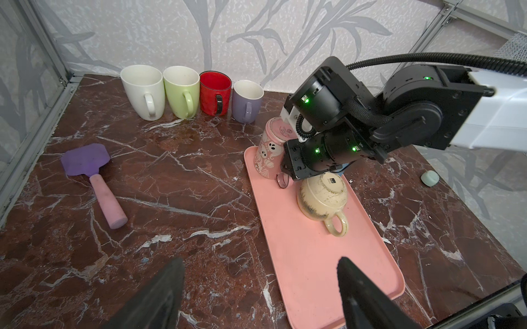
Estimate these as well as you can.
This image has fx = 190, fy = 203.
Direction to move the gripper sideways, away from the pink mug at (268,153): left.
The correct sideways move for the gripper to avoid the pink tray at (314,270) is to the left.
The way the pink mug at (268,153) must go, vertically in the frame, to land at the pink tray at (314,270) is down.
